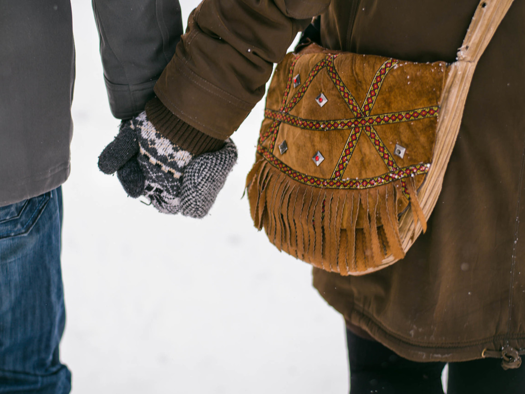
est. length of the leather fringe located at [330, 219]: 216 mm.
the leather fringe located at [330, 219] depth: 697 mm.
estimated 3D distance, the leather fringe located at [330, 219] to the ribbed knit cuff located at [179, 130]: 221 mm.
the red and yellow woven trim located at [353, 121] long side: 199 mm.
